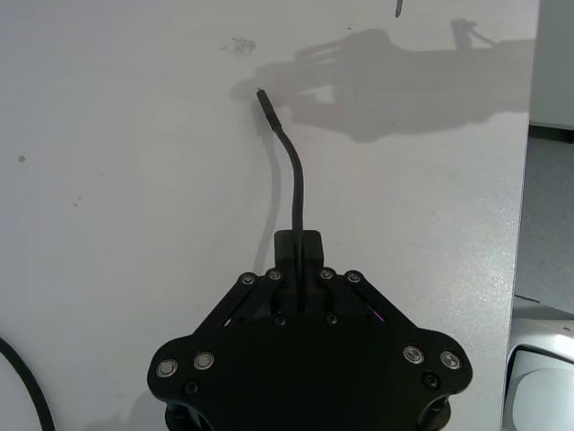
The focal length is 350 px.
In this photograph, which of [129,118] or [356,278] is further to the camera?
[129,118]

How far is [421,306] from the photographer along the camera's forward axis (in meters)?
0.205

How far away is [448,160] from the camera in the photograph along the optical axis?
0.253 m

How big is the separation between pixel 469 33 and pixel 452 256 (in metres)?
0.221

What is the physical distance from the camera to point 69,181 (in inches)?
10.21

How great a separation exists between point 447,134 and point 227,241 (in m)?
0.181

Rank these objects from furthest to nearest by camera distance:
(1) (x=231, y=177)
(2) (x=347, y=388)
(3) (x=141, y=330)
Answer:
1. (1) (x=231, y=177)
2. (3) (x=141, y=330)
3. (2) (x=347, y=388)

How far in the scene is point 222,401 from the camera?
0.088m

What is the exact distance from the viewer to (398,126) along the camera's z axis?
0.269 m

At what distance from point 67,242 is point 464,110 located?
0.306m

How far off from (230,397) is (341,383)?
2.9 centimetres

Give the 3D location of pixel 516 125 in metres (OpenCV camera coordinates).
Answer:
(0.174, -0.069, 0.265)

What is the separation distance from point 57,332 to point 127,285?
0.151ft

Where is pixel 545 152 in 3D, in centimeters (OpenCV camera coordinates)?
(83.0, -20.7, 111.7)

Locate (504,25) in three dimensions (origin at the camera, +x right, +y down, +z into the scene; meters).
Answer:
(0.198, -0.174, 0.317)

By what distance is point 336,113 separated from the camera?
0.912 ft

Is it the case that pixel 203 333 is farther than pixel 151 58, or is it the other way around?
pixel 151 58

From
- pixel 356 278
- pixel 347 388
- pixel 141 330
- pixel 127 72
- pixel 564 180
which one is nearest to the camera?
pixel 347 388

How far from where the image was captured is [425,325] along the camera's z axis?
0.200 meters

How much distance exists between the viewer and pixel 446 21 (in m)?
0.323

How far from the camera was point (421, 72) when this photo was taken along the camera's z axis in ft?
0.967

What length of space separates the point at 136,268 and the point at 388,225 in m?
0.166

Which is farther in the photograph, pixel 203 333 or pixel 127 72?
pixel 127 72
